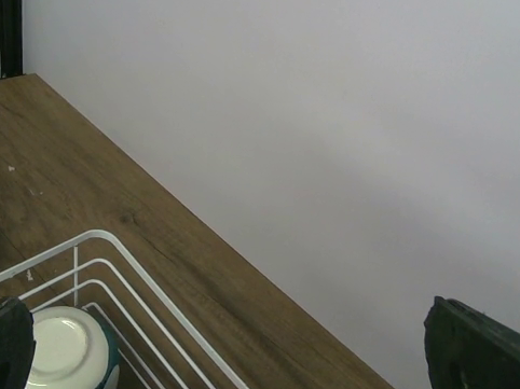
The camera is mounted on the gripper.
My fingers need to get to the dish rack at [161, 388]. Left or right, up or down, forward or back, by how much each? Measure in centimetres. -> left 6.8, down 31.5, forward 22.5
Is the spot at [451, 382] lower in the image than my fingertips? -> yes
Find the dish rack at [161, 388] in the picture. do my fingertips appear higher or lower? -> higher
